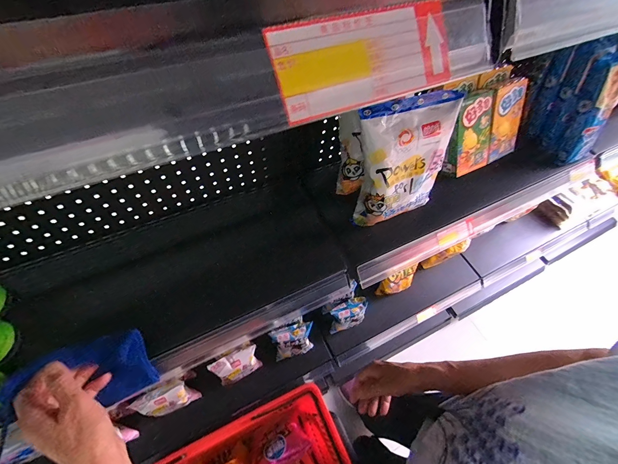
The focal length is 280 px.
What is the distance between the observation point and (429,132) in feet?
1.382

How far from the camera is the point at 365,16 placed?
0.419 feet

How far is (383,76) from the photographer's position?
0.136 meters

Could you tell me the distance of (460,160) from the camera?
568 mm

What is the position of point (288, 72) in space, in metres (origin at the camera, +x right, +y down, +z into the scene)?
(-0.009, -0.069, 0.121)

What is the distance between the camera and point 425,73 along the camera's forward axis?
0.144 meters

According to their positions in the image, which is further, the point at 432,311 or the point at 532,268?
the point at 532,268

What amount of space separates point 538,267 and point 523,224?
35.5 centimetres

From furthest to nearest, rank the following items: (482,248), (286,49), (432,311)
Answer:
(482,248)
(432,311)
(286,49)

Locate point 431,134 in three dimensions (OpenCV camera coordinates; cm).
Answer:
(18.6, -14.8, 42.5)

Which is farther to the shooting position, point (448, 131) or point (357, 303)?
point (357, 303)

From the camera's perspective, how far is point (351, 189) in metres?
0.560

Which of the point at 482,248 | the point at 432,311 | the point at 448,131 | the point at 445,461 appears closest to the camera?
the point at 445,461

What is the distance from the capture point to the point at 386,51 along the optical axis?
13.4 centimetres

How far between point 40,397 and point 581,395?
1.837 feet

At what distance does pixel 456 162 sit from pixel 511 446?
1.553ft

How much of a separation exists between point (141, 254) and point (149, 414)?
529 mm

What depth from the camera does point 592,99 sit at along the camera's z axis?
0.529 metres

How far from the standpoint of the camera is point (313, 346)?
0.957 metres

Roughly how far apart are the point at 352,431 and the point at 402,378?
0.875 m

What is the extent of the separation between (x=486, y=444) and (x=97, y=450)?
1.326ft

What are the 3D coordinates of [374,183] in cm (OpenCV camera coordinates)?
(10.8, -7.9, 46.0)

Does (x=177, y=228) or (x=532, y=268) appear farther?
(x=532, y=268)
